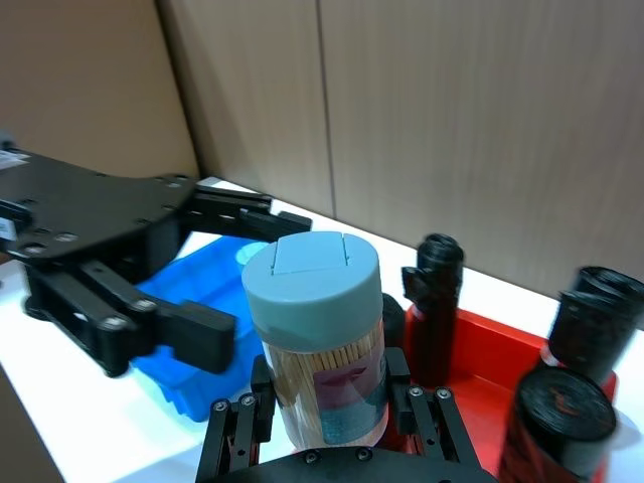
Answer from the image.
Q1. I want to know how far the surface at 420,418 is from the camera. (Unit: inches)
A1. I'd say 5.1 in.

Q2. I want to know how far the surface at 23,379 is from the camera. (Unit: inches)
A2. I'd say 17.9 in.

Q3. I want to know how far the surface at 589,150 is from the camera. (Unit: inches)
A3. I'd say 15.7 in.

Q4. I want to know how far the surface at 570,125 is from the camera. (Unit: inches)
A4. I'd say 15.8 in.

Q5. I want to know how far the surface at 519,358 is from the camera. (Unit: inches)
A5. I'd say 14.3 in.

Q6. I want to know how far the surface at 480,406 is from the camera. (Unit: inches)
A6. I'd say 14.8 in.

